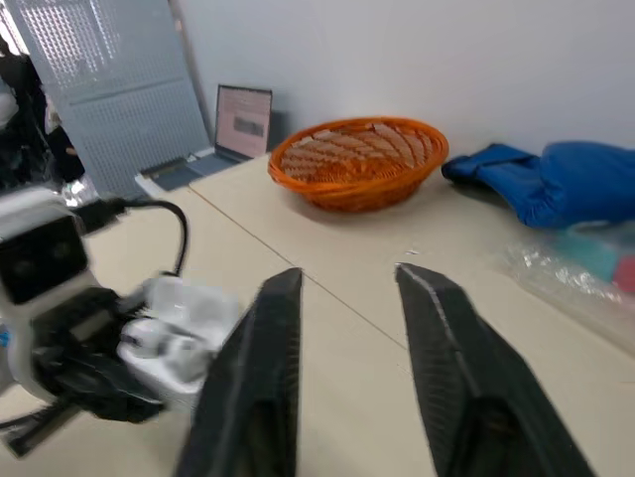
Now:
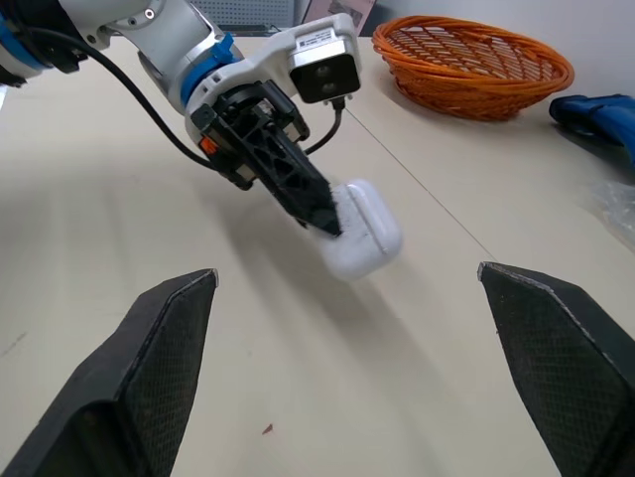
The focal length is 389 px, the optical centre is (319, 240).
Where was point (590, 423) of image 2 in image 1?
on the gripper
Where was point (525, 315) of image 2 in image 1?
on the gripper
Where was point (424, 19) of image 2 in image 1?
[310, 130]
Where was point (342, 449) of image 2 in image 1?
out of view
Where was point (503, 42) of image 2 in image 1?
[384, 126]
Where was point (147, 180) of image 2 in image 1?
hidden
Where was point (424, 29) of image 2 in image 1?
[313, 138]
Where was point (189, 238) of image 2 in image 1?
[143, 459]
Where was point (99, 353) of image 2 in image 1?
on the gripper
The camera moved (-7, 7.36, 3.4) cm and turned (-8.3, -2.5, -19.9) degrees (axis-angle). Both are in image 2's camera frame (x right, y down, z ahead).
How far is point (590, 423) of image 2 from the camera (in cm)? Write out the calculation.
In image 1: it moves with the camera, so can't triangulate
Depth by eye ≈ 6.3 cm
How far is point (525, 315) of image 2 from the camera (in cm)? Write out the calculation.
In image 1: it moves with the camera, so can't triangulate
Depth by eye ≈ 8.2 cm
